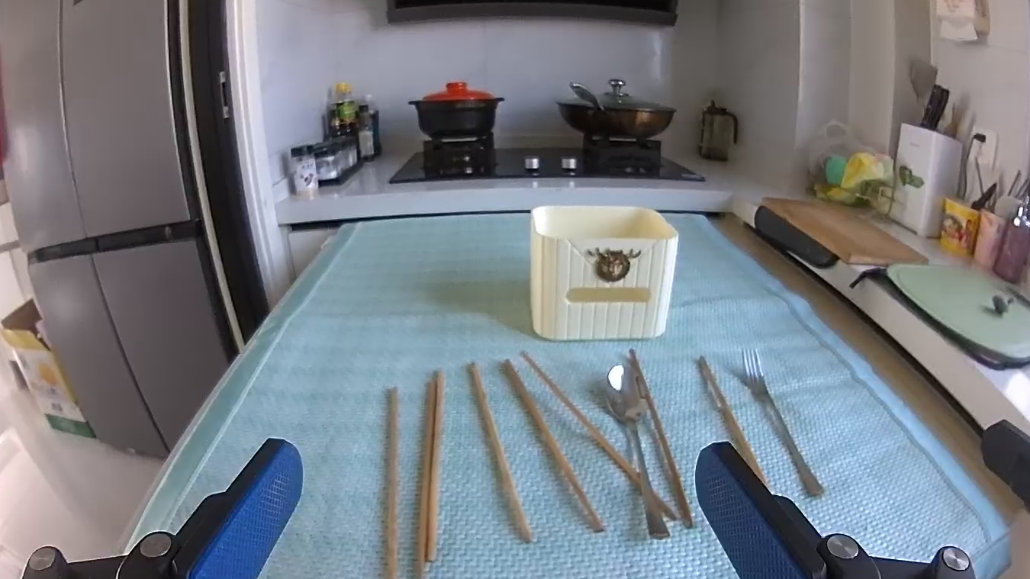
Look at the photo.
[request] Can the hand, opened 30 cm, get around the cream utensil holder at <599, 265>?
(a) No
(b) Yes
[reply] (b) Yes
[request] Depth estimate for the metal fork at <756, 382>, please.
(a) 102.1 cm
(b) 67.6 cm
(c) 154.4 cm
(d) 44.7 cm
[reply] (d) 44.7 cm
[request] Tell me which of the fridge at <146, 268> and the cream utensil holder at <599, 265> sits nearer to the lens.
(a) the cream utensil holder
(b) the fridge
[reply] (a) the cream utensil holder
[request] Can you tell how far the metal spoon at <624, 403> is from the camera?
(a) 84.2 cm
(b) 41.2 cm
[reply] (b) 41.2 cm
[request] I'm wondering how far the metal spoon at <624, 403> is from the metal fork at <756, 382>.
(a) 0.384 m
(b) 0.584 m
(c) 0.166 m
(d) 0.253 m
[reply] (c) 0.166 m
